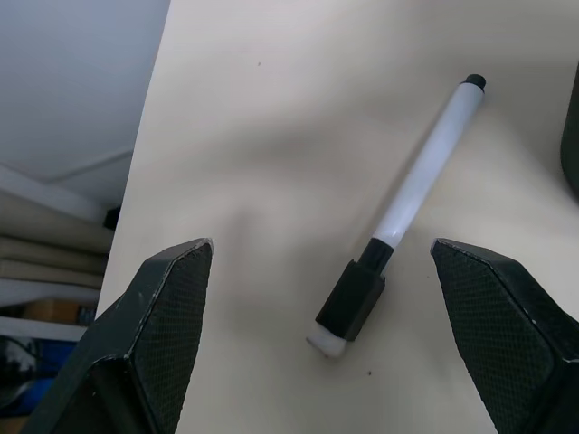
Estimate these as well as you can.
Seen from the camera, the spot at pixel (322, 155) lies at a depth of 14.4 centimetres.
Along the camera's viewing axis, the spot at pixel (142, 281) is 7.0 centimetres out.
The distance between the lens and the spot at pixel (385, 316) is 11.1 centimetres.
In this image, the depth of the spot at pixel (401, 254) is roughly 11.6 centimetres.
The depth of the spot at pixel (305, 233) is 13.5 centimetres.
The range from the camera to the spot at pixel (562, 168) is 10.6 centimetres.
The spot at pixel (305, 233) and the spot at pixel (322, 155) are 3.4 centimetres apart.
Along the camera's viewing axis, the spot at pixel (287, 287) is 12.9 centimetres out.
